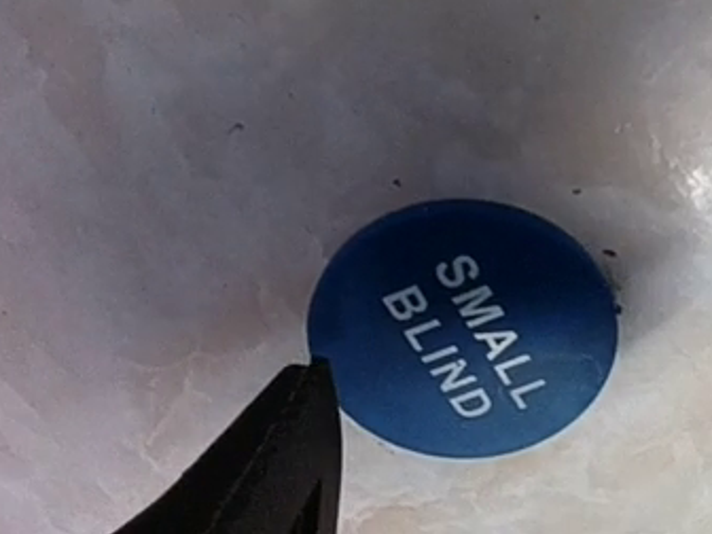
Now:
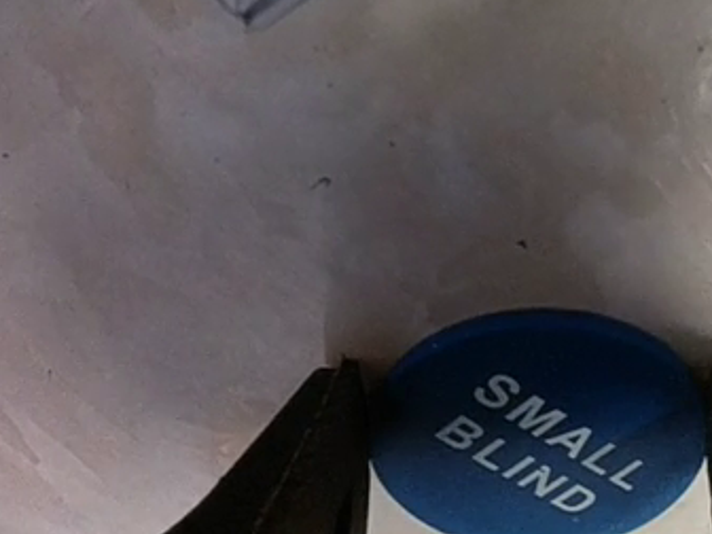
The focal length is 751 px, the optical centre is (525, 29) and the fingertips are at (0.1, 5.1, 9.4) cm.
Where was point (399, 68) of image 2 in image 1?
[295, 33]
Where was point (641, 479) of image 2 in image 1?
[538, 398]
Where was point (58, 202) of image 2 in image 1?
[21, 150]
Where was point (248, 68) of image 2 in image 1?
[180, 32]
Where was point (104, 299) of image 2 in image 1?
[56, 238]
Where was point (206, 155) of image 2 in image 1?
[145, 107]
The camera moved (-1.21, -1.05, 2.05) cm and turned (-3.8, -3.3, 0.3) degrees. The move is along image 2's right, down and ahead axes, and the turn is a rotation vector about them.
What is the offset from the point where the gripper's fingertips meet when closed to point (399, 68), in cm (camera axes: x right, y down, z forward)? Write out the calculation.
Same point in image 1: (295, 33)
Lens distortion: small
With the camera's turn undone = (295, 33) rotated by (3.8, 3.3, -0.3) degrees = (341, -15)
Shift in y = -15 - 68 = -83 px
Pixels from centre = -15 - 29 = -44 px
Depth = (focal length * move down - pixels from centre * move ahead) / shift = (751 * (-1.05) - (-44) * 2.05) / (-83) = (-788.55 - (-90.2)) / (-83) = -698.35 / (-83) = 8.4 cm
Right of the camera = (x - centre x) * depth / focal length = (399 - 525) * 8.4 / 751 = -1.4 cm
Down from the camera = (y - centre y) * depth / focal length = (68 - 29) * 8.4 / 751 = 0.4 cm
Offset = (right, down, depth) - fingertips = (-1.4, 0.4, 8.4) - (0.1, 5.1, 9.4) = (-1.5, -4.7, -1.0) cm
Between the fingers? no
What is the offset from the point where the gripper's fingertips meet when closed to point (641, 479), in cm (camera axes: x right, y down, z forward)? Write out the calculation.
Same point in image 1: (538, 398)
Lens distortion: too large to triangulate
Estimated depth ~ 9.2 cm
Right of the camera ~ 1.6 cm
Down from the camera ~ 6.4 cm
Offset = (right, down, depth) - fingertips = (1.6, 6.4, 9.2) - (0.1, 5.1, 9.4) = (1.5, 1.3, -0.2) cm
Between the fingers? maybe
